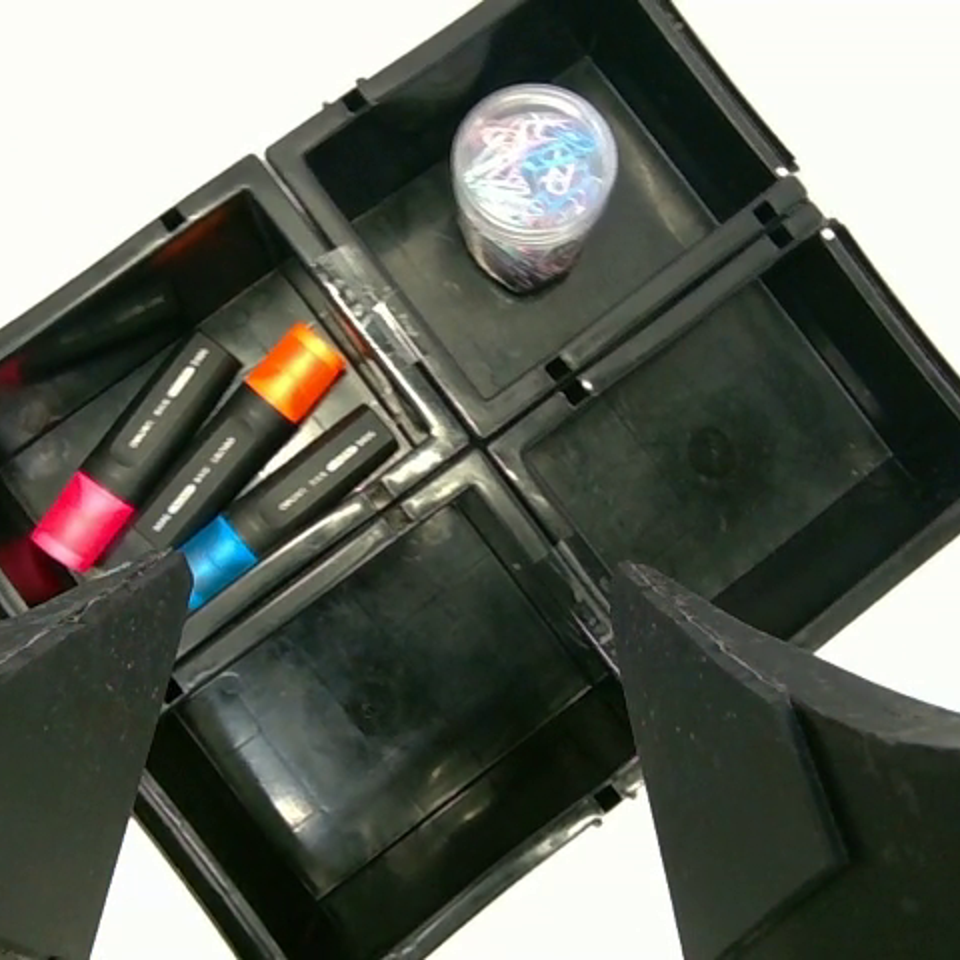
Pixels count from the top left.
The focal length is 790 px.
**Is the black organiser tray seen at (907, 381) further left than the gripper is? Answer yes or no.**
no

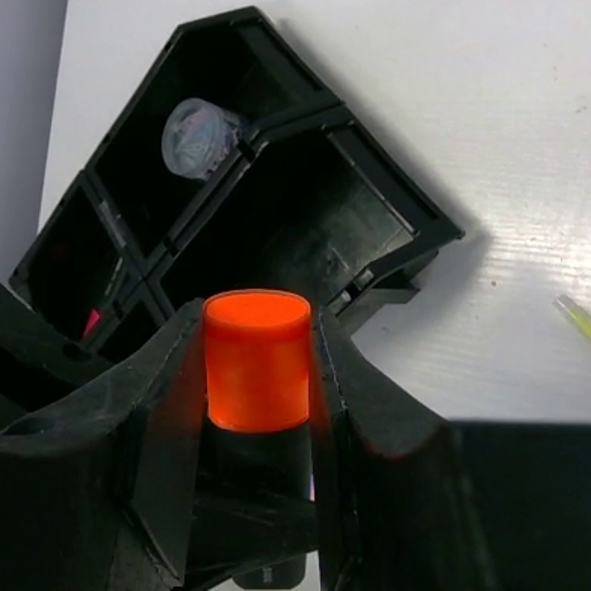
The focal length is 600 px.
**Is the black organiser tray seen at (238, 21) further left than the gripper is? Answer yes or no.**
yes

